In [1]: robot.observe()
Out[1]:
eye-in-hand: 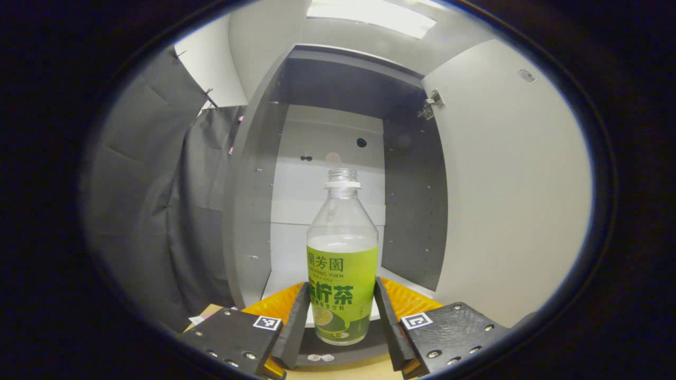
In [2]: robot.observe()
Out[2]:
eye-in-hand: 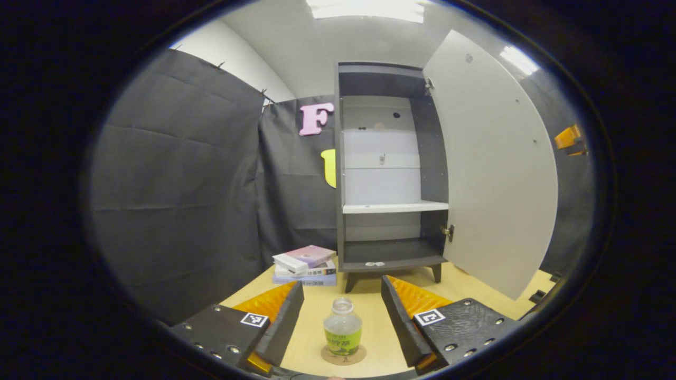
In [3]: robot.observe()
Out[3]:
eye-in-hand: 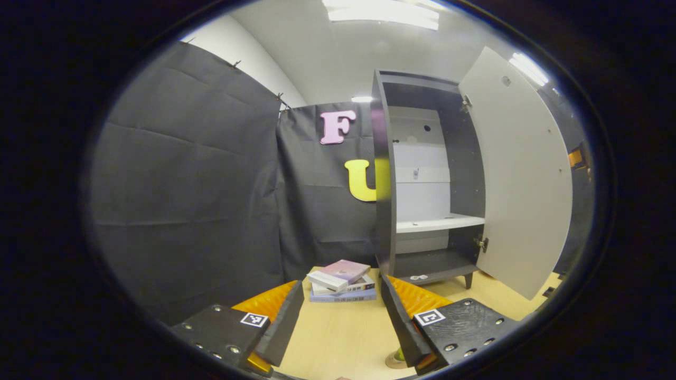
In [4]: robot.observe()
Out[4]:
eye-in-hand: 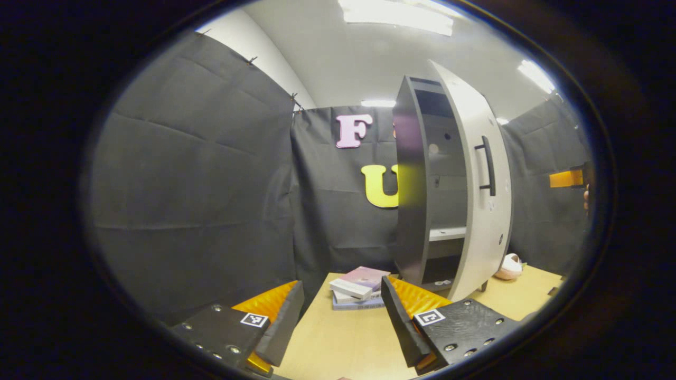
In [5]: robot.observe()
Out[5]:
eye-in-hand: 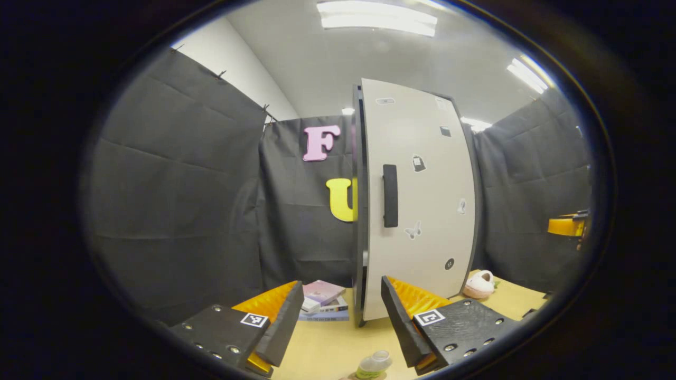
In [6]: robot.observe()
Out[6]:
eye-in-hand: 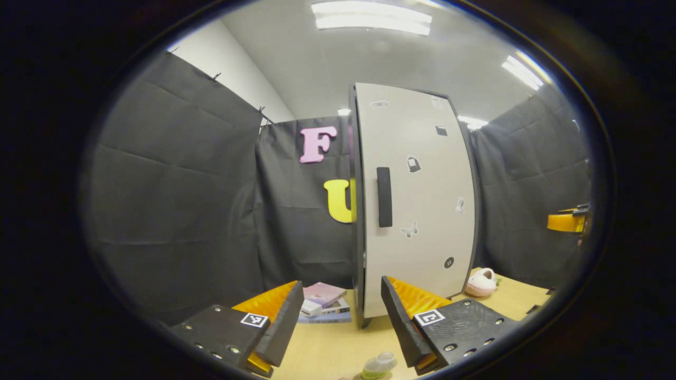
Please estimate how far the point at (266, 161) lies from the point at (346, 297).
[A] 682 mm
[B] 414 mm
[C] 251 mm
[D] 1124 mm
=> [D]
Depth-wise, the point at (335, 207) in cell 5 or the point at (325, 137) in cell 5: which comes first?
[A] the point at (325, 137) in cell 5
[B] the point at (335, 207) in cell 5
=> [B]
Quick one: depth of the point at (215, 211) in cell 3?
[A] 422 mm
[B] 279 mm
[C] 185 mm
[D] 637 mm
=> [D]
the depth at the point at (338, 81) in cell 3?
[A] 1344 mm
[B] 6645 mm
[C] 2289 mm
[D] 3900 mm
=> [C]
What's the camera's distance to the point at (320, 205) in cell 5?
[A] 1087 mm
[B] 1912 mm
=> [A]
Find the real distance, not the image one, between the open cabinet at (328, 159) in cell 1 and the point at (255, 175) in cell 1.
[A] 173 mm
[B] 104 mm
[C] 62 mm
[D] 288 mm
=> [D]
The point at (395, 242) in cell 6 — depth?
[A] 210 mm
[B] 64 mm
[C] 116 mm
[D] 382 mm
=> [D]
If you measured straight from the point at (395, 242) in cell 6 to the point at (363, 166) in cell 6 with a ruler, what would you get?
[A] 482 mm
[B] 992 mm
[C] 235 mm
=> [C]
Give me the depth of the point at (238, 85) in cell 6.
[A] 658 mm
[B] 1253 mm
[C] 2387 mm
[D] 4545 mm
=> [B]
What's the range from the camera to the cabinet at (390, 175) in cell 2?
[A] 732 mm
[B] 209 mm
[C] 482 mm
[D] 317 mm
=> [A]
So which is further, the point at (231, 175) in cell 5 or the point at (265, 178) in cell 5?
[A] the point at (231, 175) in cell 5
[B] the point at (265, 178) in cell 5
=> [B]
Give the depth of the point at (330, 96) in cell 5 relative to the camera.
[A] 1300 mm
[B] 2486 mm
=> [B]
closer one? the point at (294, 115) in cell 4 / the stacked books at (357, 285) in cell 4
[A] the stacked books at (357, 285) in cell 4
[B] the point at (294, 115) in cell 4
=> [A]
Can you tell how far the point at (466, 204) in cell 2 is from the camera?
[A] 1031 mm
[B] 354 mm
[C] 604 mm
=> [B]
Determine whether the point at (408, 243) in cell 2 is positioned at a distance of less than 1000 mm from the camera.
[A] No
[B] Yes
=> [B]
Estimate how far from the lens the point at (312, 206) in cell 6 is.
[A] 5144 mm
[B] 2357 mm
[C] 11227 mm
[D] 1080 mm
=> [D]
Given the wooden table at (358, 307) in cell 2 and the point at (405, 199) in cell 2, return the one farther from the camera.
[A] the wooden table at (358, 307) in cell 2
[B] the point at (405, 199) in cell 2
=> [B]
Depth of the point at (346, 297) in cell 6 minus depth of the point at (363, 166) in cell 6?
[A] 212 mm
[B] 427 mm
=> [A]
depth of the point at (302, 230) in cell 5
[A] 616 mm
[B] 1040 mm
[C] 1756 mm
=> [B]
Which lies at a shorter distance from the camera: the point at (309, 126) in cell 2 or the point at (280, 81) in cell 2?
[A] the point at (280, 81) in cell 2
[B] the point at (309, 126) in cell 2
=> [B]
